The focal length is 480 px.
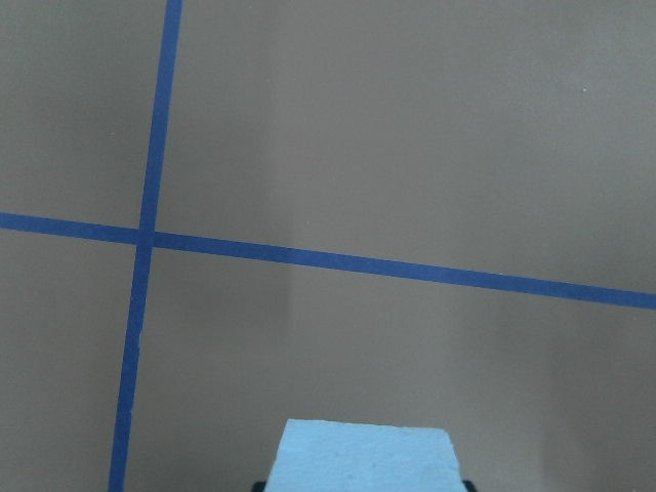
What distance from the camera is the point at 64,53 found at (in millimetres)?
302

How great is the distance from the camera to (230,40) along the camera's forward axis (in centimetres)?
30.4

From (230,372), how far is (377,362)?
95 mm

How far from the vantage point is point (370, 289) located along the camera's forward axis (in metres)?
0.307

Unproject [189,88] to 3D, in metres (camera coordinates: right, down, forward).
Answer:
(-0.089, -0.102, 0.304)

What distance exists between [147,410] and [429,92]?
27.3 centimetres

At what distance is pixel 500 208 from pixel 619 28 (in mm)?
141

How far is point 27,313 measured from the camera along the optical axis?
0.303 metres

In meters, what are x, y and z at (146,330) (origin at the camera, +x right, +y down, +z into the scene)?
(-0.117, 0.053, 0.305)

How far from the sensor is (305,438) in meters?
0.153

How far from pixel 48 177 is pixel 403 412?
27.3 cm

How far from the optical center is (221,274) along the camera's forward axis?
0.305 meters

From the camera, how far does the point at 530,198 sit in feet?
1.011

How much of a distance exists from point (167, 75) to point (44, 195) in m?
0.110

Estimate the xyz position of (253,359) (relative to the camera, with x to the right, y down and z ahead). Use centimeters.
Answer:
(-4.8, 7.2, 30.6)

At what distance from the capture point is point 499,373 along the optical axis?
310mm

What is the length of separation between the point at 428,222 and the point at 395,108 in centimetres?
7.7

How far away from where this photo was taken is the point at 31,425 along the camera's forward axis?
30.4 centimetres
